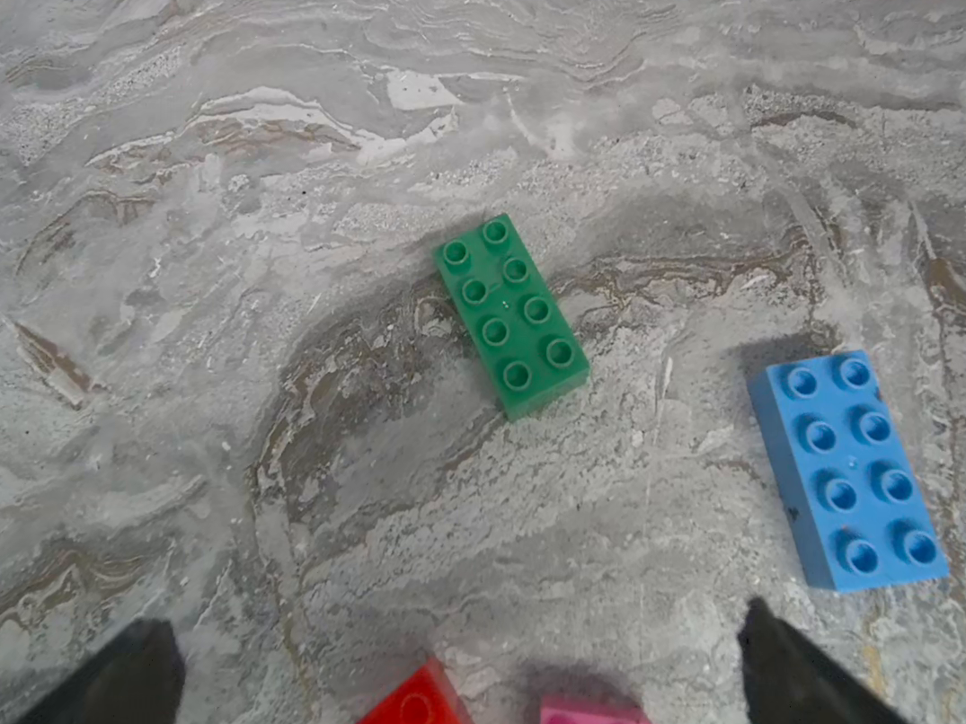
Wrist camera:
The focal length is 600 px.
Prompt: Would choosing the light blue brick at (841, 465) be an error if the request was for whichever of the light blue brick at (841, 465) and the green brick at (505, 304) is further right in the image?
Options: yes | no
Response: no

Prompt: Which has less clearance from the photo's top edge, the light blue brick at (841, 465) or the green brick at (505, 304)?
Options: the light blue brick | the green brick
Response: the green brick

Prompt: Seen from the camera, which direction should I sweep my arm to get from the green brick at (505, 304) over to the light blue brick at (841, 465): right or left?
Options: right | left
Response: right

